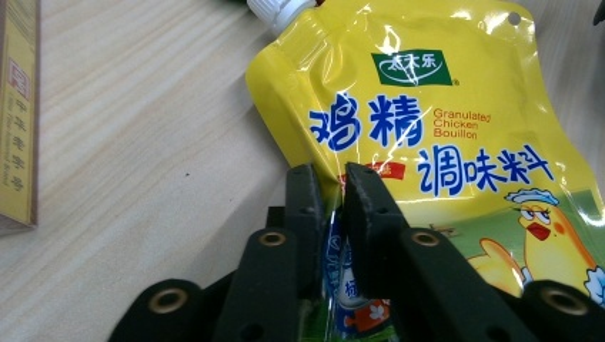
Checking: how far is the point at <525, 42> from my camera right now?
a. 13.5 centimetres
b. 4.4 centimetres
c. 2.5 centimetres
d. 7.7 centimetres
a
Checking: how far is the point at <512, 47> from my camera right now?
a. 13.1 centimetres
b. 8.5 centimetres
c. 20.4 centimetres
a
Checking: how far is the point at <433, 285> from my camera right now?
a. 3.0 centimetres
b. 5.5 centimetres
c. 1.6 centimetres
b
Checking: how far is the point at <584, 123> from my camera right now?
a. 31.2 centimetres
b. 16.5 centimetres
b
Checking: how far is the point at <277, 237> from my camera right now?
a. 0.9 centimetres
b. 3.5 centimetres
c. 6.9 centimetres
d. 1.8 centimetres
c
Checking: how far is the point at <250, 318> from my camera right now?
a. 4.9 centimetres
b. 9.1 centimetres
a
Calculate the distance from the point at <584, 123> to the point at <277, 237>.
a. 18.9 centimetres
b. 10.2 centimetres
a
